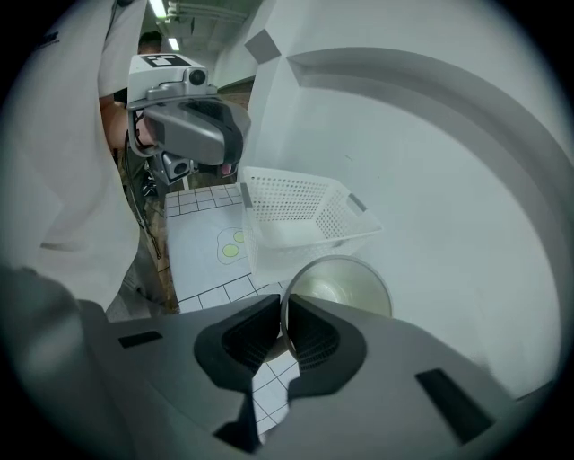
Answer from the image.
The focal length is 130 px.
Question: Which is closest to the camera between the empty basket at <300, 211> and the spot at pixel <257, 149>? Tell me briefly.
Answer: The empty basket at <300, 211>, it seems.

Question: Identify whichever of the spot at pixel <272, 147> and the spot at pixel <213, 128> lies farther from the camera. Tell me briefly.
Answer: The spot at pixel <272, 147>, it's more distant.

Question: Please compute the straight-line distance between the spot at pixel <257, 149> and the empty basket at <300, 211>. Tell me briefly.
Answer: My estimate is 70.8 centimetres.

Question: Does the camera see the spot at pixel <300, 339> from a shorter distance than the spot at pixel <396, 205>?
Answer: Yes

